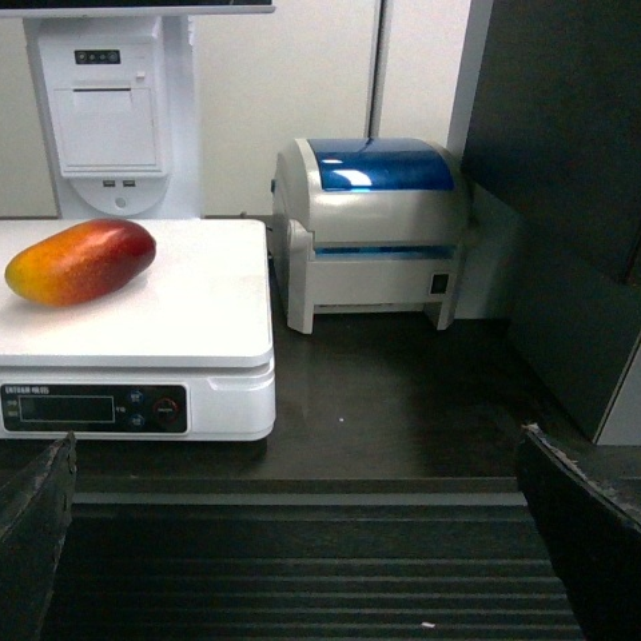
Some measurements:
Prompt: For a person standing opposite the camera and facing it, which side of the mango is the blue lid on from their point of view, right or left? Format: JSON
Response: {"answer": "left"}

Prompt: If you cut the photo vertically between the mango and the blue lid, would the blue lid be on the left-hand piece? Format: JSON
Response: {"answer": "no"}

